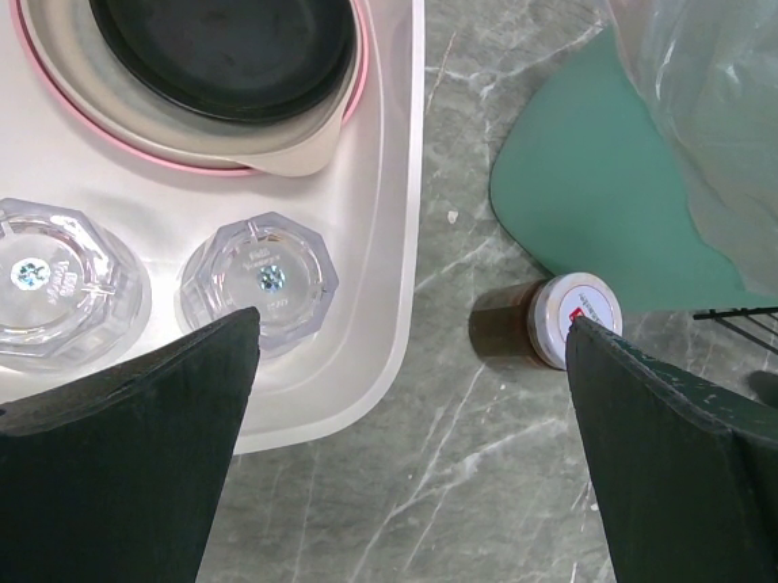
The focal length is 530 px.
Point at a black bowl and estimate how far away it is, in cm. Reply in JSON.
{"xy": [233, 23], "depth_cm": 32.6}
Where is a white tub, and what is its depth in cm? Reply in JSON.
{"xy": [315, 392], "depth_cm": 30.4}
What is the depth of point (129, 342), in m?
0.297
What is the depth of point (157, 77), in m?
0.294
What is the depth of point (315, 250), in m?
0.267
